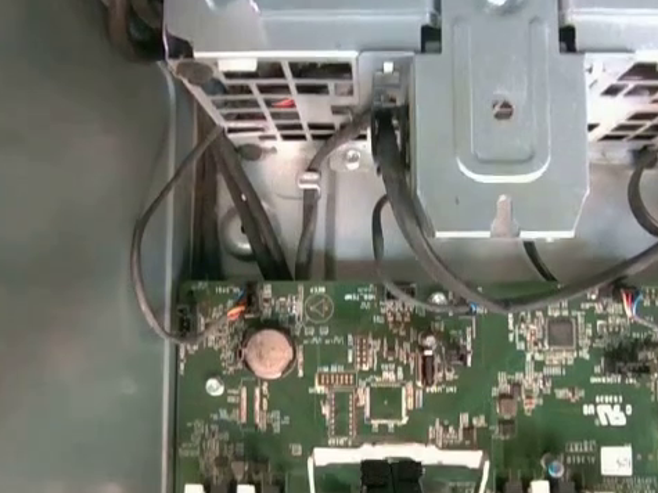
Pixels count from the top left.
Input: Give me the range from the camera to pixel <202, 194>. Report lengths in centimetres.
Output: 25.5 centimetres
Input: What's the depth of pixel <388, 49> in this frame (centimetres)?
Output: 16.1 centimetres
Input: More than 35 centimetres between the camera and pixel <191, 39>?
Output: No
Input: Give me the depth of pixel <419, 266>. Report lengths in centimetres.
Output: 24.4 centimetres
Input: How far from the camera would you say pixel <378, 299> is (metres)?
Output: 0.232 metres
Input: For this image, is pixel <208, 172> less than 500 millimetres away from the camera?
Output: Yes
